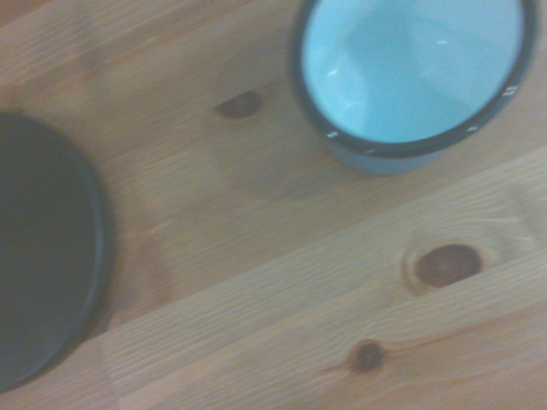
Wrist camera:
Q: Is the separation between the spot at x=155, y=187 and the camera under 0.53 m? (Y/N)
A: Y
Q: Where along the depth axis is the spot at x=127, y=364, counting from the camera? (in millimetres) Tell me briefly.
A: Looking through the camera, the spot at x=127, y=364 is about 285 mm away.
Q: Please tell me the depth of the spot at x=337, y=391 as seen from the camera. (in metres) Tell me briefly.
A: Seen from the camera, the spot at x=337, y=391 lies at a depth of 0.27 m.
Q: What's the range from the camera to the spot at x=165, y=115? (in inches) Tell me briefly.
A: The spot at x=165, y=115 lies at roughly 12 in from the camera.
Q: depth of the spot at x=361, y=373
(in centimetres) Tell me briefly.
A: The camera sees the spot at x=361, y=373 at a depth of 26 cm.
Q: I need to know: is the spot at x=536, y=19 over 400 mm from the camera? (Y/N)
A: N
